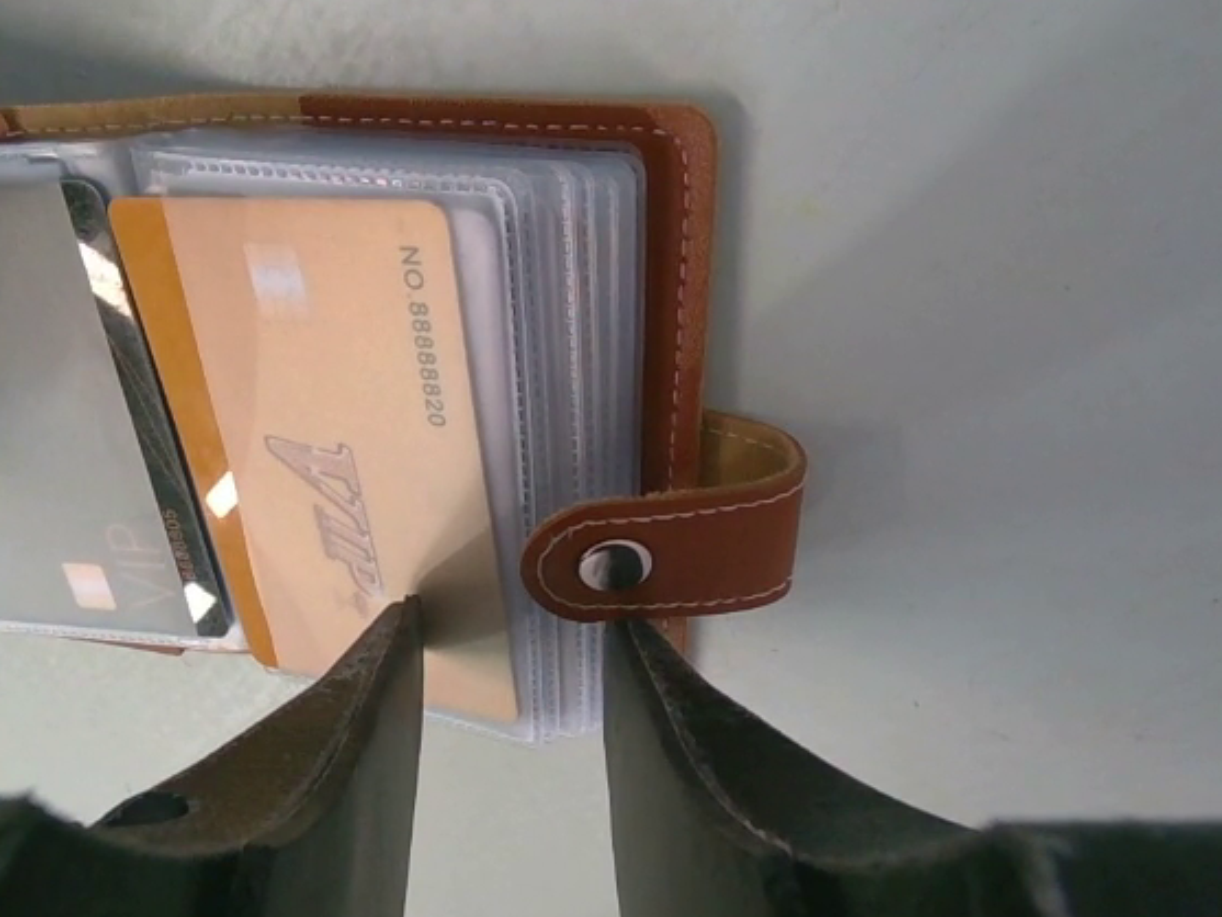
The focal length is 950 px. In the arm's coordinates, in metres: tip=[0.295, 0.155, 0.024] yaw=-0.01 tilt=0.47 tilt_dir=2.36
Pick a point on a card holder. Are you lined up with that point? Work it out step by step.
Card holder: at (674, 553)
Going straight down, the gripper lands at: (513, 618)
Error right in the image ~ 0.026 m
Error up in the image ~ 0.025 m
Image right, in the arm's axes = (cos(yaw), sin(yaw)) = (cos(-0.01), sin(-0.01)) = (1.000, -0.010)
Image up, in the arm's axes = (-sin(yaw), cos(yaw)) = (0.010, 1.000)
Move = error right * image right + error up * image up = 0.026 * (1.000, -0.010) + 0.025 * (0.010, 1.000) = (0.026, 0.025) m
Goal = tip + move = (0.295, 0.155) + (0.026, 0.025) = (0.321, 0.180) m
Distance to move = sqrt(0.026**2 + 0.025**2) = 0.036 m
Lined up (within 0.02 m)? 0.036 >= 0.02, so no
